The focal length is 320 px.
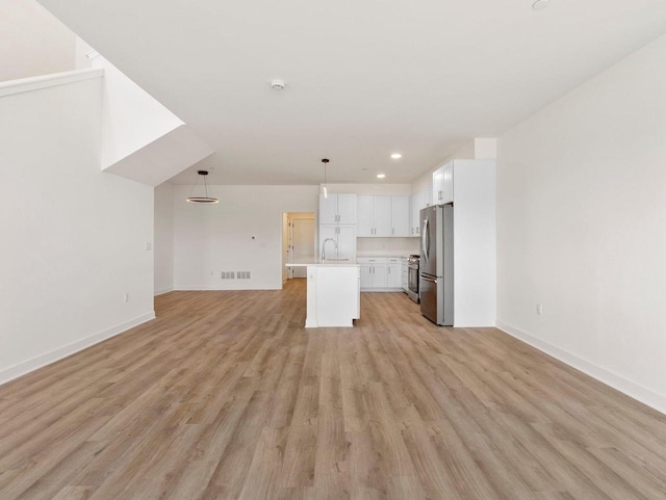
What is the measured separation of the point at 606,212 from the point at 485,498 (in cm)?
257

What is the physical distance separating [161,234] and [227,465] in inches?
292

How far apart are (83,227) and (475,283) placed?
199 inches

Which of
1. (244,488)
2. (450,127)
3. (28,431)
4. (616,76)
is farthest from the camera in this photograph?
(450,127)

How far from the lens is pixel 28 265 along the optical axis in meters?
3.00

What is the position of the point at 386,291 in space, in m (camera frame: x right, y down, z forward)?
(1.33, 1.03, 7.95)

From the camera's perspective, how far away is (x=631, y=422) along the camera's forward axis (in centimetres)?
210

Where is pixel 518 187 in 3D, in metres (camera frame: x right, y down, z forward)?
(2.34, -0.79, 4.05)

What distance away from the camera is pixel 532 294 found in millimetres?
3779

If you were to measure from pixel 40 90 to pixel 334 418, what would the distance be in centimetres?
403

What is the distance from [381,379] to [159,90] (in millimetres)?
3435

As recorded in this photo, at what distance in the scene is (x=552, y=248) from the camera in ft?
11.3

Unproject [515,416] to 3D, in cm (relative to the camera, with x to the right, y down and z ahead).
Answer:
(124, 113, 218)

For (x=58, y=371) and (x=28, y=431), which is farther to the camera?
(x=58, y=371)

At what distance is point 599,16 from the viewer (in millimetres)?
2100

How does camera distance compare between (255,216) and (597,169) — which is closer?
(597,169)

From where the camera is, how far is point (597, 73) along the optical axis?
2.82 metres

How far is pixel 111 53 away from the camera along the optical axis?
251 centimetres

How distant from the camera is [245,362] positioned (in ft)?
10.6

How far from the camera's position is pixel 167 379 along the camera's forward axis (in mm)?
2787

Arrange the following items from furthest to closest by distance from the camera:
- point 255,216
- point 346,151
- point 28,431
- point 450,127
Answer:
1. point 255,216
2. point 346,151
3. point 450,127
4. point 28,431

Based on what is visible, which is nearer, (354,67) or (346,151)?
(354,67)

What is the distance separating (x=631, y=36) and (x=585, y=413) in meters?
2.71
